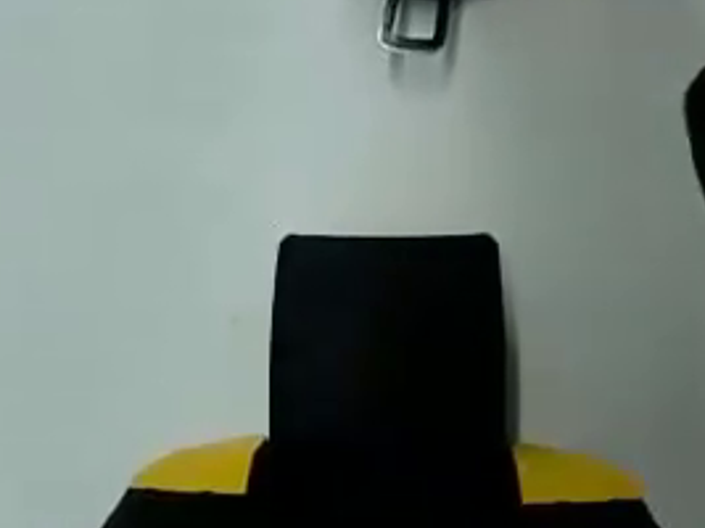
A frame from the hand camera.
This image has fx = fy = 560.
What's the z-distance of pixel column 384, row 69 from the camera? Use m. Somewhere near 0.175 meters.
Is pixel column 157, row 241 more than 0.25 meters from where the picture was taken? no
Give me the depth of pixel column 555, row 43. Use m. Maybe 0.173 meters.
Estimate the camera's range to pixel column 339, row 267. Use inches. I'd estimate 4.6 inches.
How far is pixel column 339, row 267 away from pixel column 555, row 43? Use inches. Looks like 4.7 inches.
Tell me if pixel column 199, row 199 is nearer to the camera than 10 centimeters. no
